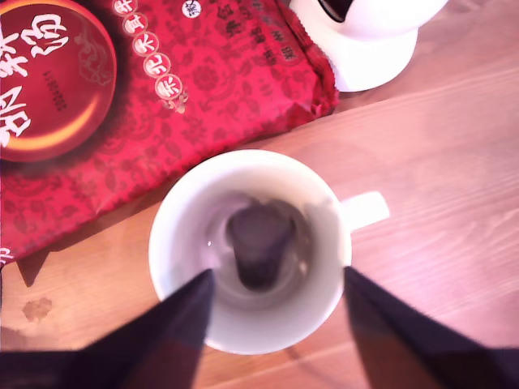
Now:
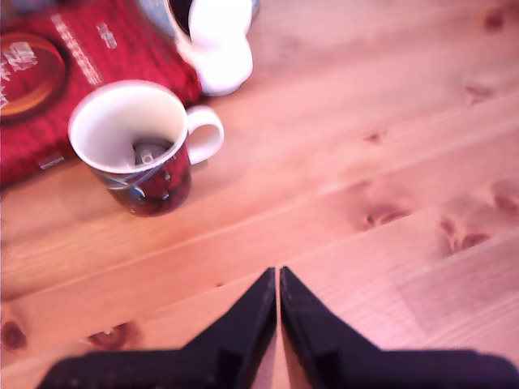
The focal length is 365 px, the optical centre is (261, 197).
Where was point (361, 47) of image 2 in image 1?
out of view
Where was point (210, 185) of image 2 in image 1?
hidden
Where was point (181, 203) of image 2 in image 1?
hidden
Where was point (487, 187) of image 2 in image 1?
out of view
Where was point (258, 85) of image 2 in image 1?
[414, 72]
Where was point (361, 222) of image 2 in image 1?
out of view
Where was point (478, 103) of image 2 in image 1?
out of view
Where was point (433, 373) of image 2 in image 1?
on the gripper
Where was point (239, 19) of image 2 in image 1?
out of view
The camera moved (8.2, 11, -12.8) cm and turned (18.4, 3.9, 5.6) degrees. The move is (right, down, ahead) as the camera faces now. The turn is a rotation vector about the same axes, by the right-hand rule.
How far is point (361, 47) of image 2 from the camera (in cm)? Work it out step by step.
Match in image 1: out of view, so can't triangulate
Estimated depth ≈ 42.8 cm
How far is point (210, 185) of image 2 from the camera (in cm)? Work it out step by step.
Match in image 1: hidden, so can't triangulate
Estimated depth ≈ 32.6 cm
